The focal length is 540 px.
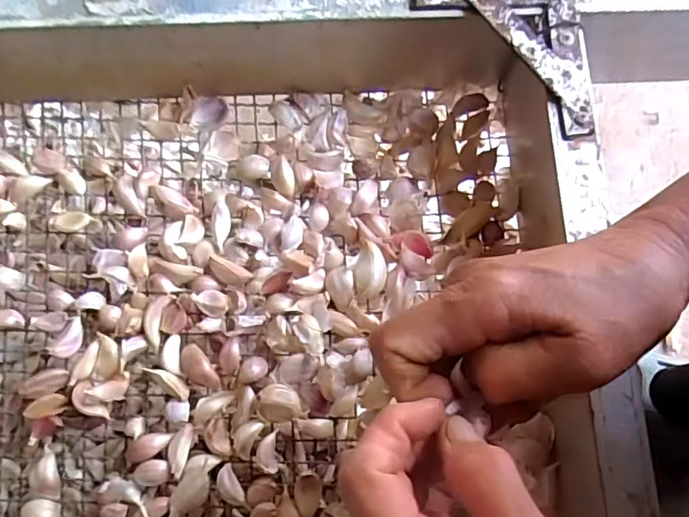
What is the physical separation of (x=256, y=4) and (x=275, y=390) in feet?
0.711

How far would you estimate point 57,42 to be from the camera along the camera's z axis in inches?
13.03

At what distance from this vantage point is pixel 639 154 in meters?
0.532

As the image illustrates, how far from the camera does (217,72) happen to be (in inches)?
14.42

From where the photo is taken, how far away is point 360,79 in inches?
14.87

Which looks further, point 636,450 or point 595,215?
point 595,215

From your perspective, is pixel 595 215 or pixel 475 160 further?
pixel 475 160

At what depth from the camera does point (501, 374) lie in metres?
0.198

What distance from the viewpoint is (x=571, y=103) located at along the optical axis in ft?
0.956

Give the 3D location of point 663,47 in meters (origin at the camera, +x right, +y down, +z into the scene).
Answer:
(0.199, -0.129, 0.344)

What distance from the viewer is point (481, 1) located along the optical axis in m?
0.309

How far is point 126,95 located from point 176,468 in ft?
0.813

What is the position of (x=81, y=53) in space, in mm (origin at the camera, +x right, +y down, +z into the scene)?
(-152, -117, 340)

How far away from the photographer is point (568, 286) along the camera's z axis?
7.81 inches

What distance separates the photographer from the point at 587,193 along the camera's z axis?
0.910ft

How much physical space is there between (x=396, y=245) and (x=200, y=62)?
0.165 metres

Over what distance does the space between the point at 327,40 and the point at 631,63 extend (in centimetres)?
19.9

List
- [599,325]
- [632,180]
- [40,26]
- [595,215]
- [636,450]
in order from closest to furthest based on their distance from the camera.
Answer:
[599,325], [636,450], [595,215], [40,26], [632,180]

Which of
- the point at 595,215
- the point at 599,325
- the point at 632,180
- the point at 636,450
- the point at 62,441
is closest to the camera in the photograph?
the point at 599,325

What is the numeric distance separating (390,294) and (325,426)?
92mm

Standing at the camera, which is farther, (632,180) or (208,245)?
(632,180)

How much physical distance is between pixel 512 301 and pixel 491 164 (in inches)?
7.54

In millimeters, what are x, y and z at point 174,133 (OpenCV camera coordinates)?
(-114, -82, 386)
